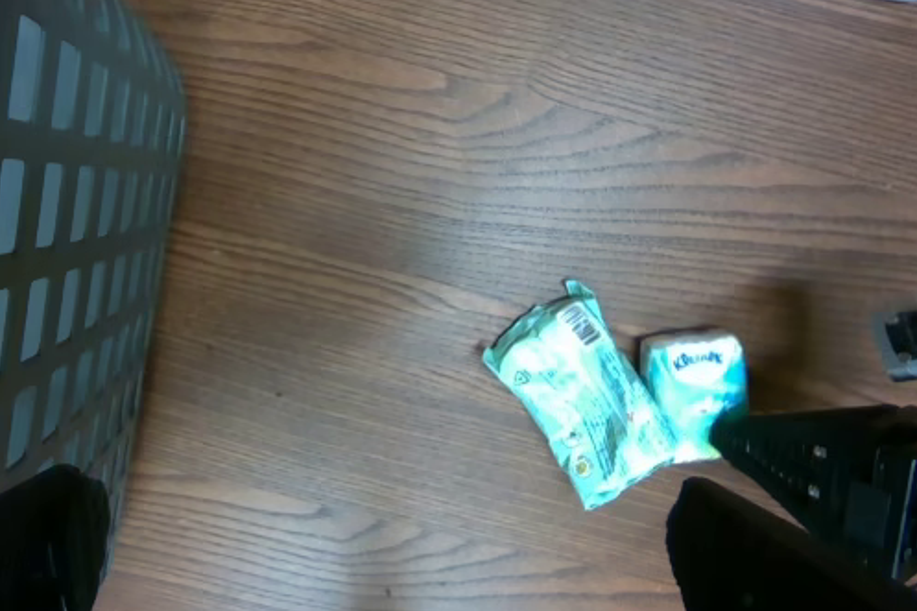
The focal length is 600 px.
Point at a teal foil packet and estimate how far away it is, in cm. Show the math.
Location: (554, 357)
Edge pixels: (528, 312), (641, 476)
Size in the image = sqrt((641 - 528)^2 + (476 - 312)^2) = 199 px
True size: about 11.6 cm
Depth = focal length * true size / size in the image = 600 * 11.6 / 199 = 35.0 cm
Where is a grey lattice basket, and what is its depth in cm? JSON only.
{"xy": [21, 237], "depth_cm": 16.7}
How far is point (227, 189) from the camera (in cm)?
36.8
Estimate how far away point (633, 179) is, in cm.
36.5
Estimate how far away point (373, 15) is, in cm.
35.4
